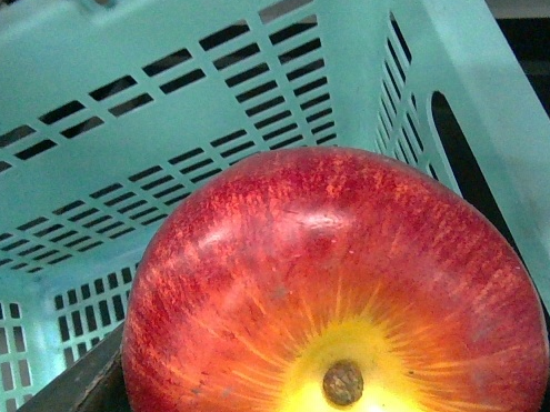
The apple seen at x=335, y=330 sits 3.4 cm from the gripper's fingertips.
